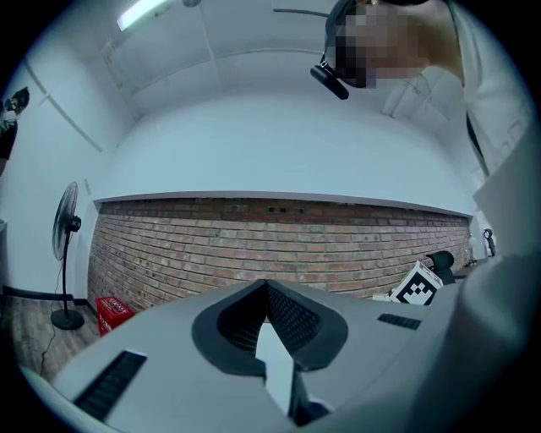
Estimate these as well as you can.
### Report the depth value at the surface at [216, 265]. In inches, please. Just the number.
30

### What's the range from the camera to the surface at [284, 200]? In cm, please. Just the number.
88

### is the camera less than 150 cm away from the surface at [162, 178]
yes

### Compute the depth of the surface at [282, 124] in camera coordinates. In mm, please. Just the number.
955

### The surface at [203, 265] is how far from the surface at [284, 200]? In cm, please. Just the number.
70

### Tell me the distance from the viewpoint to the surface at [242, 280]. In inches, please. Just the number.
28

